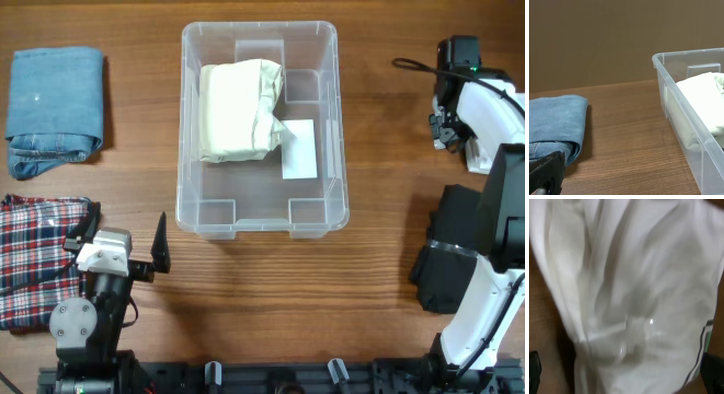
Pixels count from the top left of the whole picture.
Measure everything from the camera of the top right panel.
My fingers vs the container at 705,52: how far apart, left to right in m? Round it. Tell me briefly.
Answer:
0.14 m right.
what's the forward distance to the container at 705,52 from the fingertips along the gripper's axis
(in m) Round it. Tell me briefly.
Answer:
Looks like 0.38 m.
